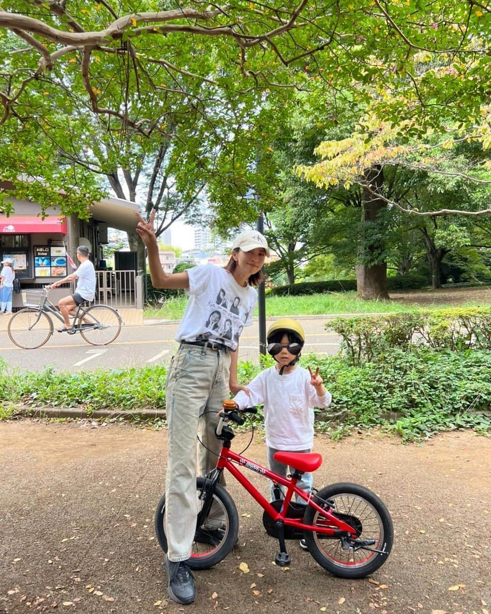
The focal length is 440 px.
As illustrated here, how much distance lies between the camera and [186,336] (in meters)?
2.39

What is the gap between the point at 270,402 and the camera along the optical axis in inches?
102

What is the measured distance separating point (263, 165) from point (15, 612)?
4.23 metres

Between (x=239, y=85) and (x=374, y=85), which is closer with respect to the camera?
(x=239, y=85)

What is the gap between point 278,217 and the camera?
21.8 metres

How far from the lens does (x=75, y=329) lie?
30.4 feet

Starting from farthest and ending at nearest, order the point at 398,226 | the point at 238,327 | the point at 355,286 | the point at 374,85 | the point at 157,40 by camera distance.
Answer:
the point at 355,286 → the point at 398,226 → the point at 374,85 → the point at 157,40 → the point at 238,327

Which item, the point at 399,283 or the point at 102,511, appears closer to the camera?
the point at 102,511

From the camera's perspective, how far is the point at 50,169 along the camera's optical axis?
4805 mm

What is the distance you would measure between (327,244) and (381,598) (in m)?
18.0

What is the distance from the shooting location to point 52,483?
3.63 m

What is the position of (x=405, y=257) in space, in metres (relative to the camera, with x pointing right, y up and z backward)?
(10.38, 3.20, -28.44)

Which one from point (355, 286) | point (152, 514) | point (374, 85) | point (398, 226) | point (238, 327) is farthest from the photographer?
point (355, 286)

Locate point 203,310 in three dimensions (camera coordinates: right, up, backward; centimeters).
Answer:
(-23, -2, -241)

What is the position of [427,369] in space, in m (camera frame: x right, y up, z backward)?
(2.11, -0.72, -5.09)

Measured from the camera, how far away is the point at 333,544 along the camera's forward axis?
252cm

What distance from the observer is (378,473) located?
3.67m

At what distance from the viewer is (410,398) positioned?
485 cm

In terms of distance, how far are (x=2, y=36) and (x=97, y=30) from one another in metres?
1.00

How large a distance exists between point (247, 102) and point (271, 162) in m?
0.69

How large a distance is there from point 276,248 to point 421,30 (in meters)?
23.9

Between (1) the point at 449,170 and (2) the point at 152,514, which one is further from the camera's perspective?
(1) the point at 449,170

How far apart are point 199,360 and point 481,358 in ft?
14.4
